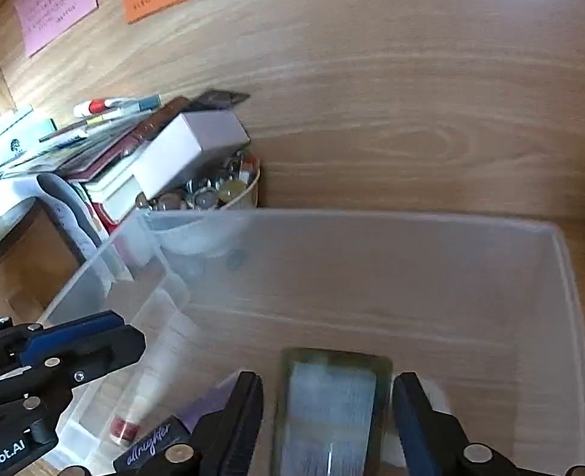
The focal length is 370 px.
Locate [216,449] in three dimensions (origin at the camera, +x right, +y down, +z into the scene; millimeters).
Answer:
(-18, 46, 72)

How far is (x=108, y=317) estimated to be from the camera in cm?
16.9

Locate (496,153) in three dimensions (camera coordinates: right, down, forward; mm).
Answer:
(150, -68, 244)

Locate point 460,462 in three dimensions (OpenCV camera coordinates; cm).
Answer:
(3.5, 4.6, 6.1)

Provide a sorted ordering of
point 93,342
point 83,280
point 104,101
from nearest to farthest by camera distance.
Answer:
point 93,342, point 83,280, point 104,101

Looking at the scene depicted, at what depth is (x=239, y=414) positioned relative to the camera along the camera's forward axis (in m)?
0.086

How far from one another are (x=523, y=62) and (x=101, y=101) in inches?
14.49

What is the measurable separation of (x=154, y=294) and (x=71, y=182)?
0.383ft

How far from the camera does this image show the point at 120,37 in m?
0.293

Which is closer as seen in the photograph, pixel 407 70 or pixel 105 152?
pixel 407 70

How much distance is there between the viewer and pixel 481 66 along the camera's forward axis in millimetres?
212

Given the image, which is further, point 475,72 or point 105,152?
point 105,152

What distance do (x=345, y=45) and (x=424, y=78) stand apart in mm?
60

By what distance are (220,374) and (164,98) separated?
0.255 m

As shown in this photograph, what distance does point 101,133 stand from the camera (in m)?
0.256

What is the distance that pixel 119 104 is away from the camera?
32.2cm

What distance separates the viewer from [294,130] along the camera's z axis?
298 mm

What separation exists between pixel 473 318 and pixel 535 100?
162 millimetres

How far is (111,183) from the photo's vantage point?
0.906 ft

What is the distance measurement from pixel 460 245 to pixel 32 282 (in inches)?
11.08

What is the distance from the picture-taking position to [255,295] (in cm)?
24.6

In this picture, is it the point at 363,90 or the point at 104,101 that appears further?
the point at 104,101

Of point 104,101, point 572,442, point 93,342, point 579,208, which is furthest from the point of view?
point 104,101
